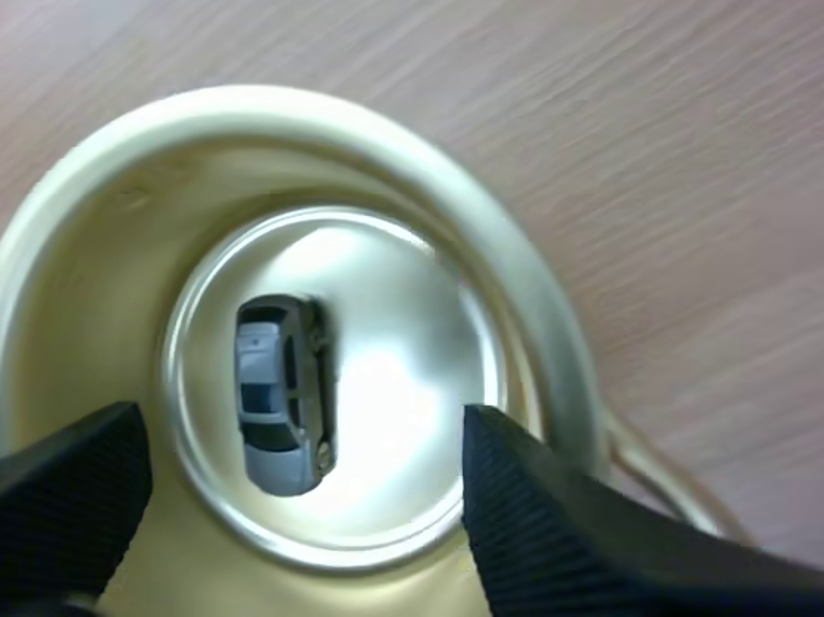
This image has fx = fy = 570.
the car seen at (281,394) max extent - 2.5 inches.
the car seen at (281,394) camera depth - 6.7 inches.
